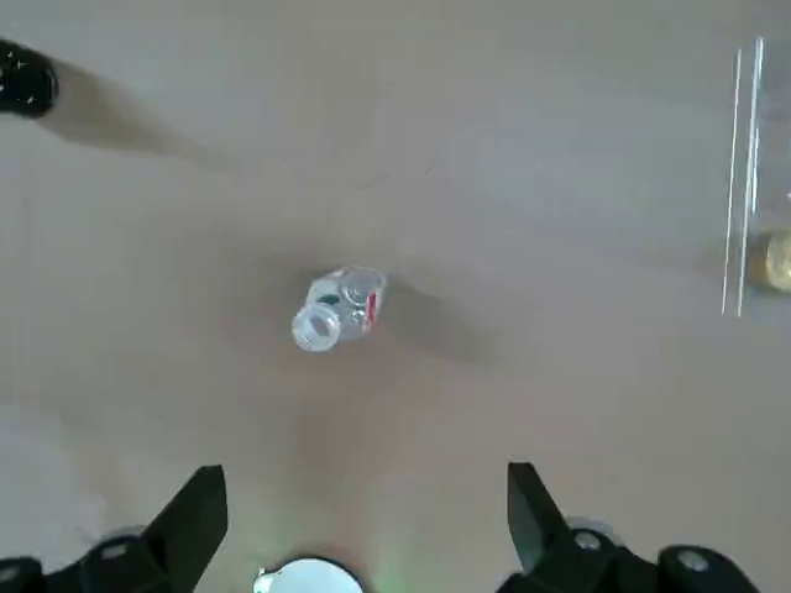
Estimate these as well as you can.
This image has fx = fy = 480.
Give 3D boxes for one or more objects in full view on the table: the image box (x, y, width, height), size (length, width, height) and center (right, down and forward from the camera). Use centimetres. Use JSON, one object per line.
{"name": "clear plastic bottle", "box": [292, 266, 95, 86], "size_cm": [6.3, 5.5, 19.0], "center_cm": [-4.6, 0.4, 50.9]}

